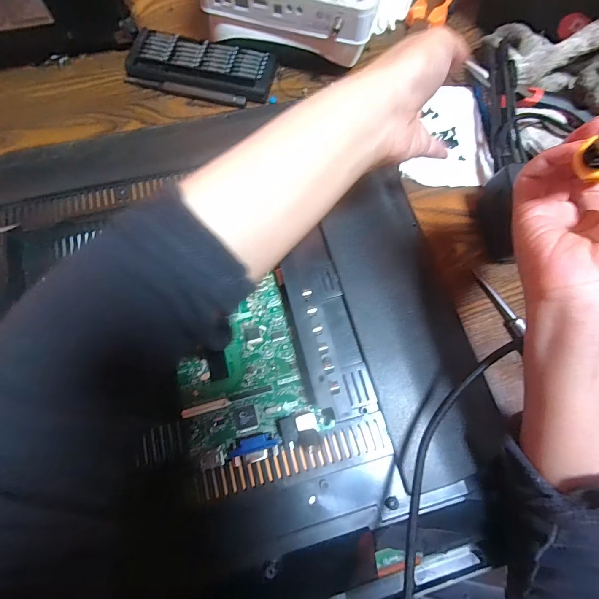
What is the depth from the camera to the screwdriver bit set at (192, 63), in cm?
36.6
